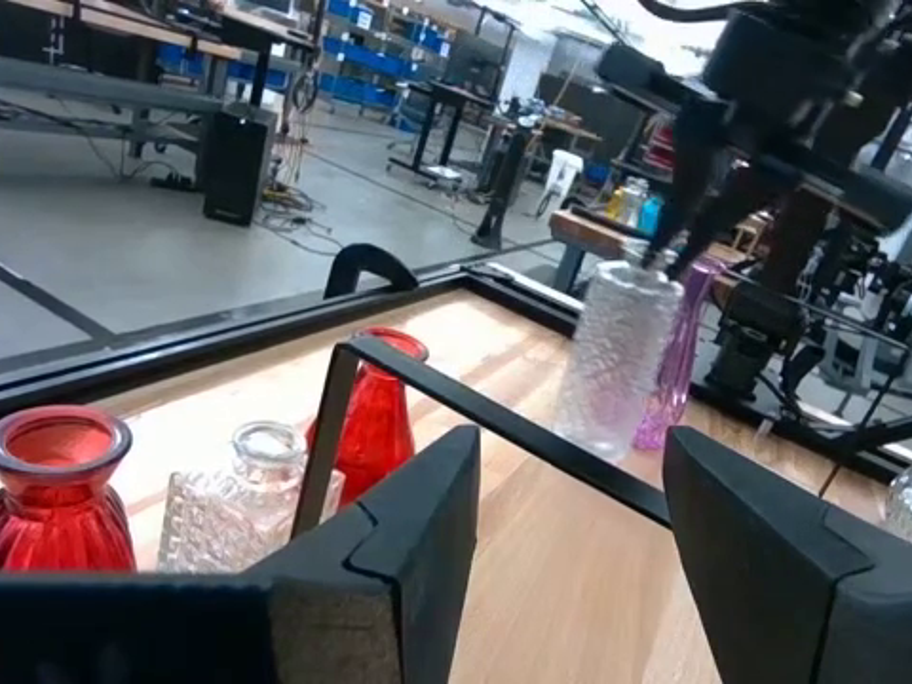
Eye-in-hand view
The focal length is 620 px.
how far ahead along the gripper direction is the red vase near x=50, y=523 0.061 m.
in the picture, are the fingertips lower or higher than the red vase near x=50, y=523 Higher.
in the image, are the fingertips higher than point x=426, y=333 No.
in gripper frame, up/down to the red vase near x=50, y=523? Down 0.060 m.
